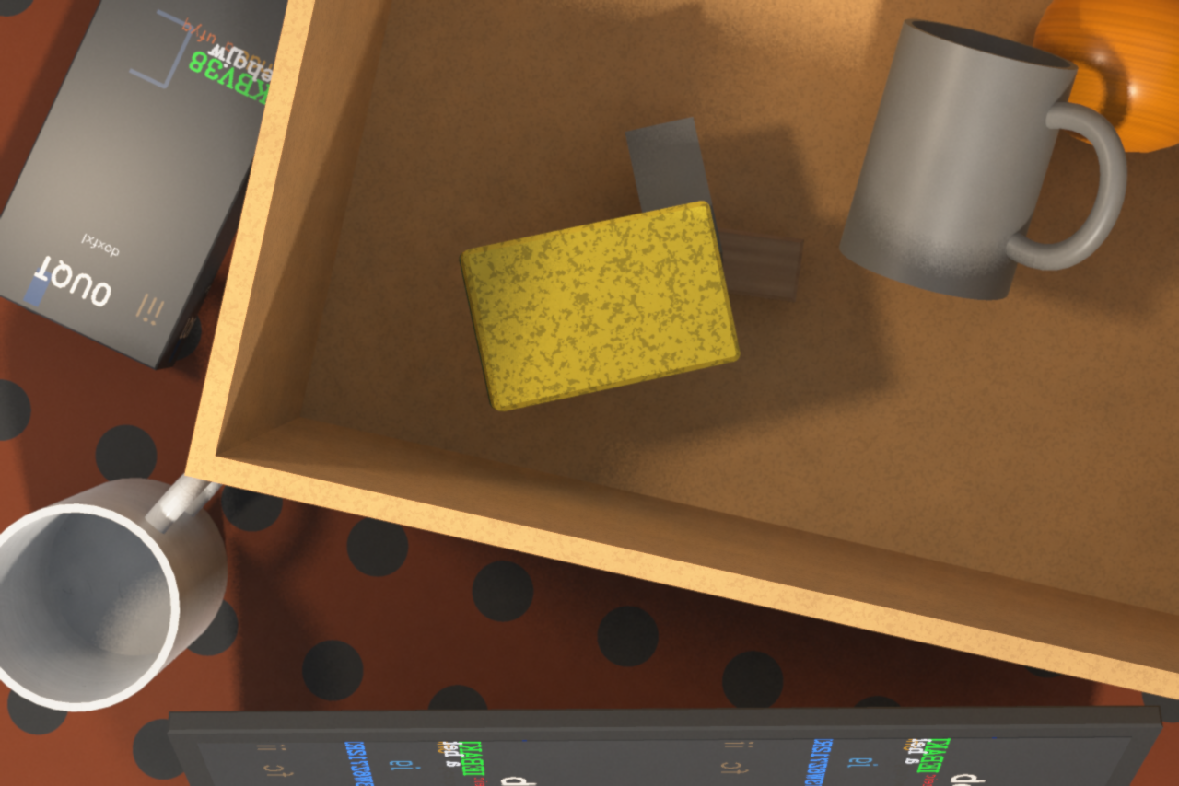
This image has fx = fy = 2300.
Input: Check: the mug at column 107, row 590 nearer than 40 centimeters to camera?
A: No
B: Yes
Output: A
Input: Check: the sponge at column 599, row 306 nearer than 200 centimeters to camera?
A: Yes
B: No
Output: A
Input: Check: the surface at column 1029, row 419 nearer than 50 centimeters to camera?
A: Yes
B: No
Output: B
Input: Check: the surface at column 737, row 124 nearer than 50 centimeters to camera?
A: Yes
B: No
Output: B
